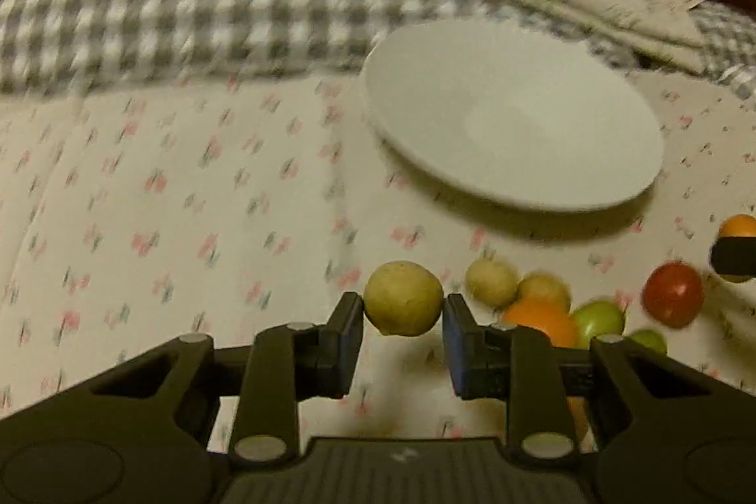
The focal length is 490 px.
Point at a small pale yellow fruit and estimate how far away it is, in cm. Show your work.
Pixel: (403, 300)
Endpoints: (363, 295), (441, 302)
Apparent size = √((441 − 363)² + (302 − 295)²) = 78 px
True size ≈ 2.5 cm
Distance from the camera = focal length × true size ÷ apparent size = 490 × 2.5 ÷ 78 = 15.7 cm
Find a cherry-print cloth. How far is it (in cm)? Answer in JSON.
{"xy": [116, 209], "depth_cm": 25.8}
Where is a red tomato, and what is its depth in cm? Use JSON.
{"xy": [673, 304], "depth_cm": 23.3}
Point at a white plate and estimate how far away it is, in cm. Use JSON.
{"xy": [511, 116], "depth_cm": 35.8}
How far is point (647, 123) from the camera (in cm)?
32.2
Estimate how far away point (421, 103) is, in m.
0.328
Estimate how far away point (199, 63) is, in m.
0.343
